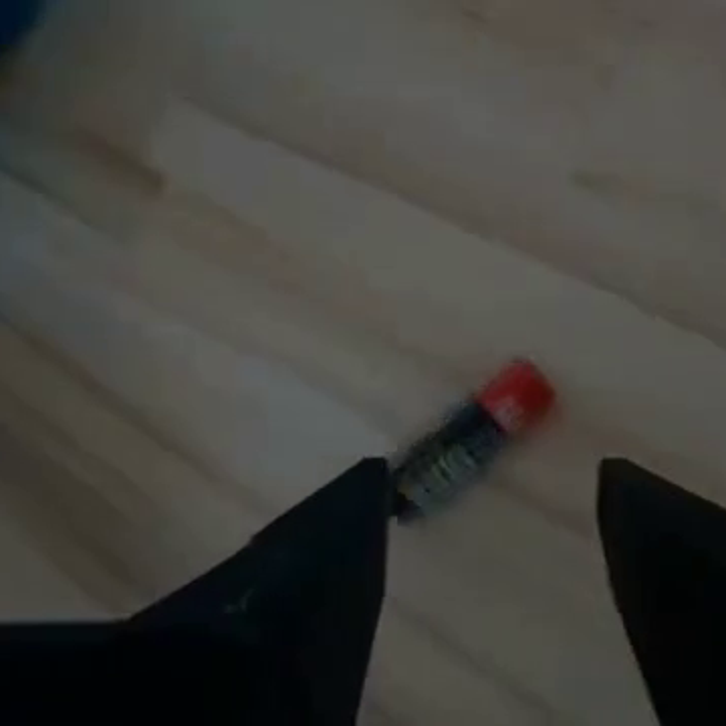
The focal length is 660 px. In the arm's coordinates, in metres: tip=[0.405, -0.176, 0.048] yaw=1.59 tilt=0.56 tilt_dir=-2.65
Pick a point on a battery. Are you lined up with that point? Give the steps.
Battery: at (440, 464)
Where the gripper would land: (540, 469)
Gap right in the picture ≈ -0.022 m
Gap up in the picture ≈ 0.001 m
Picture right, in the arm's axes = (cos(yaw), sin(yaw)) = (cos(1.59), sin(1.59)) = (-0.019, 1.000)
Picture up, in the arm's axes = (-sin(yaw), cos(yaw)) = (-1.000, -0.019)
Move = gap right × picture right + gap up × picture up = -0.022 × (-0.019, 1.000) + 0.001 × (-1.000, -0.019) = (-0.001, -0.022) m
Goal = tip + move = (0.405, -0.176) + (-0.001, -0.022) = (0.404, -0.198) m
Distance to move = √((-0.001)² + (-0.022)²) = 0.022 m
Lined up (within 0.02 m)? 0.022 ≥ 0.02, so no
